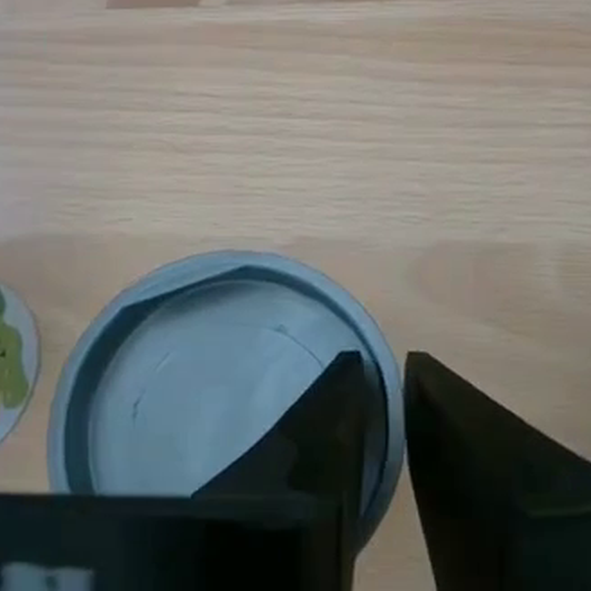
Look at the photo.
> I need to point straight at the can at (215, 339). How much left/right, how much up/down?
left by 3.1 centimeters, then up by 0.5 centimeters
